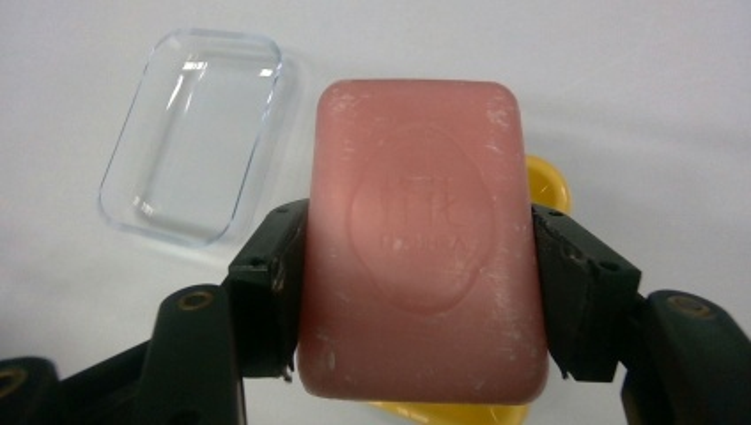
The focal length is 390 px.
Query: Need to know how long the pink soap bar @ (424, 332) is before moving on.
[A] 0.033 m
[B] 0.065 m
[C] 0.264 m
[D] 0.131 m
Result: [B]
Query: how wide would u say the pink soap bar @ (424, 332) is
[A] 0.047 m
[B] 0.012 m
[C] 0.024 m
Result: [A]
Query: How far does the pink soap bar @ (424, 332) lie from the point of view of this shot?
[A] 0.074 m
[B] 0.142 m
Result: [A]
